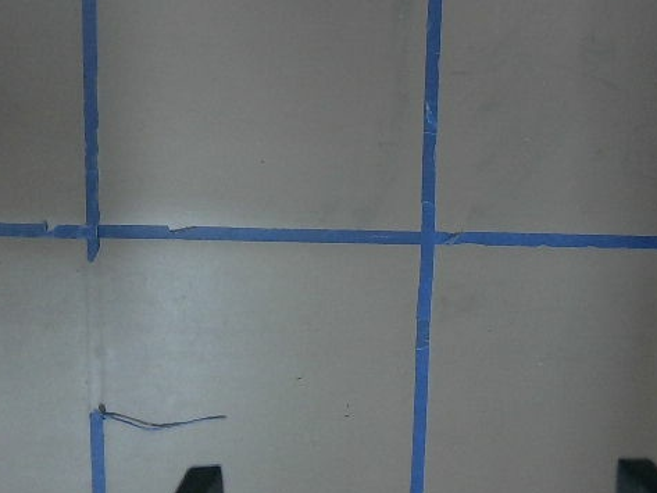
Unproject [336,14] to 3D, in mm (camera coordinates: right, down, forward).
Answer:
(6, -164, 458)

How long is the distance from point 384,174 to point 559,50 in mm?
154

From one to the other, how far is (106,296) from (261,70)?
203mm

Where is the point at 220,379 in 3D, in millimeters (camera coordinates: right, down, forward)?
(-82, 101, 498)

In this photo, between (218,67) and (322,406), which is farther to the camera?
(322,406)

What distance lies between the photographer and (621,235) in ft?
1.549

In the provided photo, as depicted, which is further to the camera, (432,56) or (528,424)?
(528,424)

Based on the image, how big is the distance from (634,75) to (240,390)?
374 millimetres

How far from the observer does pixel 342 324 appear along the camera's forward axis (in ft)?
1.603

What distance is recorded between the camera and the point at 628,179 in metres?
0.466

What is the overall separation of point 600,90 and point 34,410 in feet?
1.595

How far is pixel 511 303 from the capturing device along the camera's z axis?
18.98 inches

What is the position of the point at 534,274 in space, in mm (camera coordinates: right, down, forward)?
(155, 21, 478)

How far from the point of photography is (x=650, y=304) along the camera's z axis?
478 mm

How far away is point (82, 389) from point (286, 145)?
242 mm

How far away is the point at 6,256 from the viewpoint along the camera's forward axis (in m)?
0.490

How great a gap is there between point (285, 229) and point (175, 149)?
98 mm

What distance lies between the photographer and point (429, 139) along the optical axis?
1.534 ft

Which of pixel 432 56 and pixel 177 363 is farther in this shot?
pixel 177 363

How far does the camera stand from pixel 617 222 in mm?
471

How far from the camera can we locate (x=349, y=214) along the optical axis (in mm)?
477
